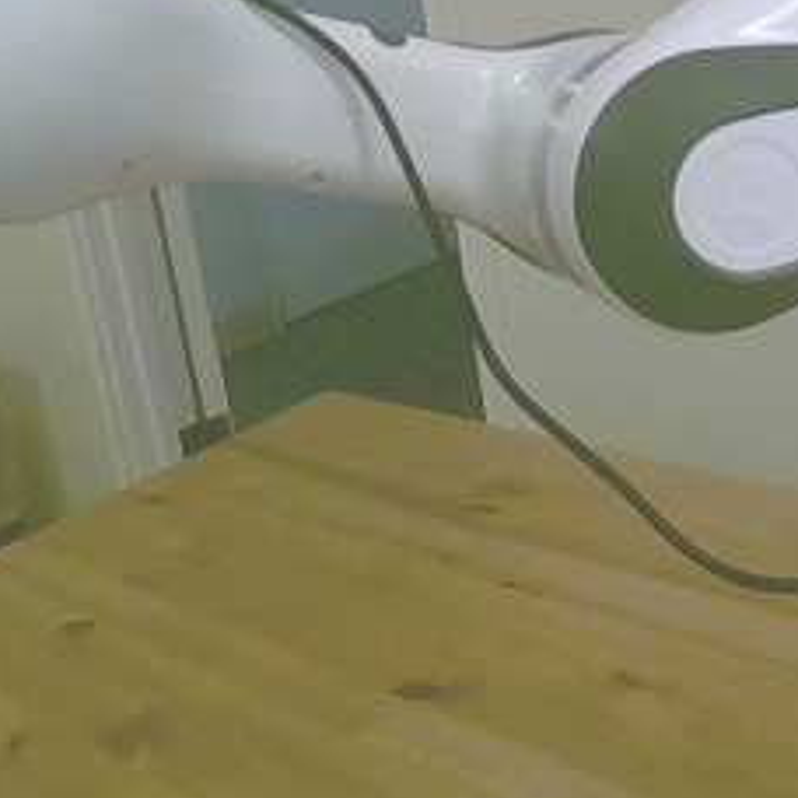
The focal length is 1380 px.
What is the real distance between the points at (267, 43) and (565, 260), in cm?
12.7
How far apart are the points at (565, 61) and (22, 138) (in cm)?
19.3
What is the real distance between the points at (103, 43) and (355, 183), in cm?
13.8
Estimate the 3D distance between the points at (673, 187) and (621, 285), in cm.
3.6
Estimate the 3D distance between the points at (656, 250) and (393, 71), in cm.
14.1
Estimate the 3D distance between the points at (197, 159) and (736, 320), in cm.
18.3
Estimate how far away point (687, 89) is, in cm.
39.7
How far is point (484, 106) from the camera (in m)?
0.506
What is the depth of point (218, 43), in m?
0.447
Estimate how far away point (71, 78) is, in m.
0.364
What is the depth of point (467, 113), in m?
0.505
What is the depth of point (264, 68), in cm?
46.8
